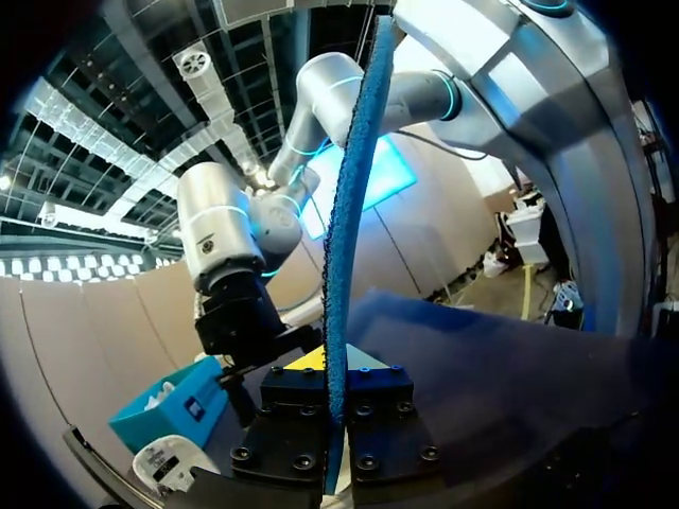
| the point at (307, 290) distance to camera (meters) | 2.29 |
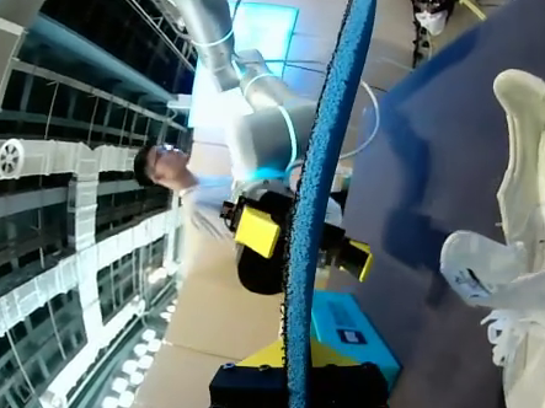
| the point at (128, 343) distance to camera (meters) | 4.88 |
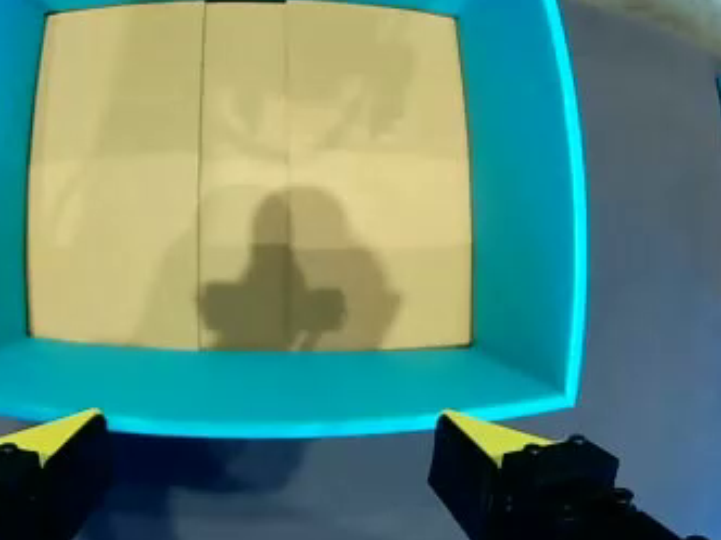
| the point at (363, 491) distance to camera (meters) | 0.36 |
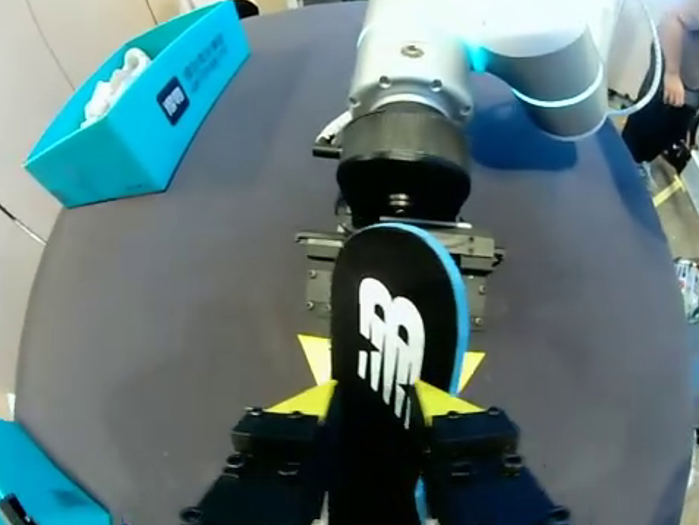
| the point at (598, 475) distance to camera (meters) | 0.15 |
